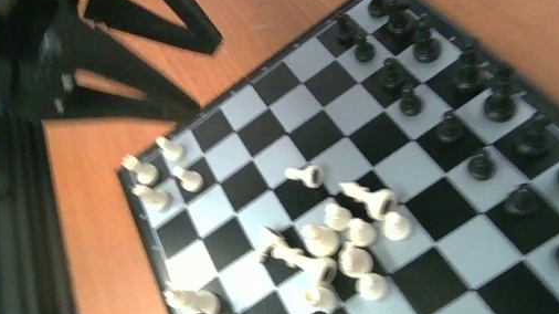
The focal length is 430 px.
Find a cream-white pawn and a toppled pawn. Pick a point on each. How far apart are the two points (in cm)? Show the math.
Cream-white pawn: at (158, 199), depth ≈ 33.5 cm
Toppled pawn: at (365, 51), depth ≈ 31.6 cm
Gap in the image plane ≈ 18.9 cm
Depth gap = 33.5 - 31.6 = 1.9 cm
Distance = √(gap in the image plane² + depth gap²) = √(18.9² + 1.9²) = 19.0 cm
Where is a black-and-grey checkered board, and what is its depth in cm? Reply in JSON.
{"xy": [480, 310], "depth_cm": 22.9}
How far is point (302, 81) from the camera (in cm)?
33.8
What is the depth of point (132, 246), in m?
0.362
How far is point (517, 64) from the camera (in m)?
0.290
